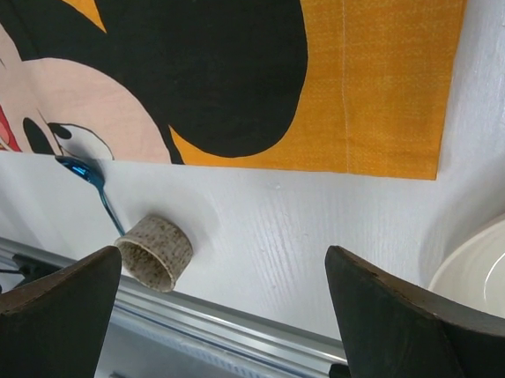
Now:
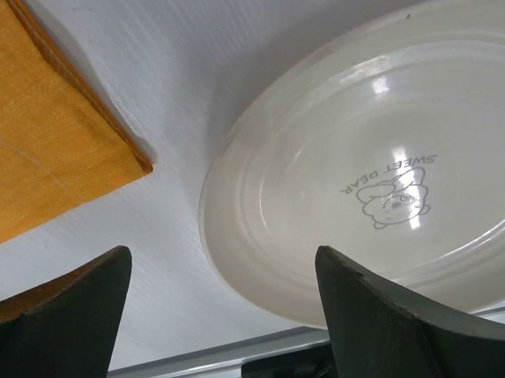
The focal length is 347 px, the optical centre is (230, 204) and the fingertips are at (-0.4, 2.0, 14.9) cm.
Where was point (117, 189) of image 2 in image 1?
[394, 178]
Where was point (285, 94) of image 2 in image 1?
out of view
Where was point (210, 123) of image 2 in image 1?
out of view
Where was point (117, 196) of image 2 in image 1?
[386, 183]
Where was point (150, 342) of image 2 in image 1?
[279, 306]
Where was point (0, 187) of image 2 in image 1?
[301, 130]
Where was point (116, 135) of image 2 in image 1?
[438, 138]
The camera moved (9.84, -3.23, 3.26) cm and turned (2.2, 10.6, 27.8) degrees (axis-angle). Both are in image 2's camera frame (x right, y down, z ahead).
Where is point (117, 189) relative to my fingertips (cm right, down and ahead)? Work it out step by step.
In image 1: (394, 178)
Lens distortion: small
With the camera's turn undone = (394, 178) rotated by (-2.2, -10.6, -27.8) degrees = (297, 138)
Shift in x = 297 - 117 = 180 px
Pixels from centre = 297 - 230 = 67 px
Depth = (focal length * move right - pixels from centre * move ahead) / shift = (347 * 9.84 - 67 * 3.26) / 180 = (3414.48 - 218.42) / 180 = 3196.06 / 180 = 17.8 cm
Right of the camera = (x - centre x) * depth / focal length = (117 - 230) * 17.8 / 347 = -5.8 cm
Down from the camera = (y - centre y) * depth / focal length = (189 - 204) * 17.8 / 347 = -0.8 cm
From the fingertips = (right, down, depth) - fingertips = (-5.8, -0.8, 17.8) - (-0.4, 2.0, 14.9) = (-5.4, -2.8, 2.9) cm
Would closing now pinch that exact spot? no
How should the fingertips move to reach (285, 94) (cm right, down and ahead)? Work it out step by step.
In image 1: out of view, so can't triangulate
Depth ≈ 13.7 cm
Right of the camera = (x - centre x) * depth / focal length = (285 - 230) * 13.7 / 347 = 2.2 cm
Down from the camera = (y - centre y) * depth / focal length = (94 - 204) * 13.7 / 347 = -4.3 cm
From the fingertips = (right, down, depth) - fingertips = (2.2, -4.3, 13.7) - (-0.4, 2.0, 14.9) = (2.6, -6.3, -1.2) cm
Would closing now pinch that exact spot? no
